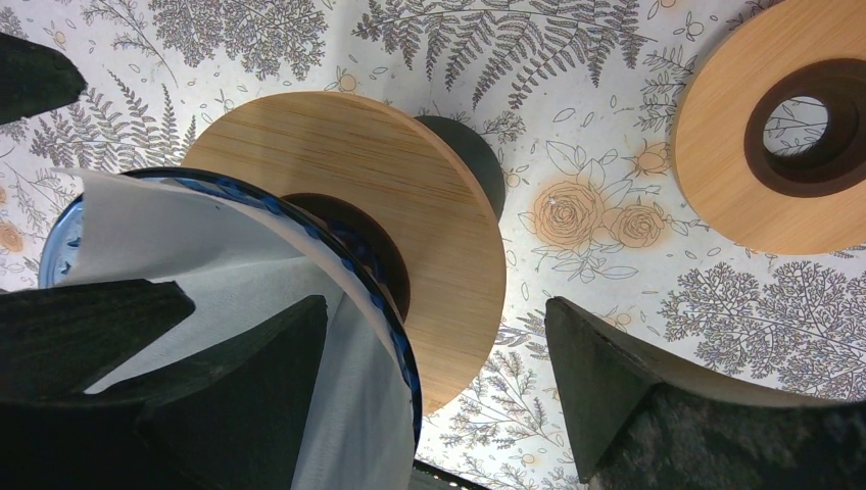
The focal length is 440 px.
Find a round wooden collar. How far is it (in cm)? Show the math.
Position in the image: (326, 143)
Edges: (260, 99), (494, 338)
Apparent size = √((494 − 260)² + (338 − 99)²) = 334 px
Actual size ≈ 10.1 cm
Distance = focal length × actual size / apparent size = 440 × 10.1 / 334 = 13.3 cm
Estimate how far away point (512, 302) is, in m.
0.293
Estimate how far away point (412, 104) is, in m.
0.261
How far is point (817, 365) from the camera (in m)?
0.261
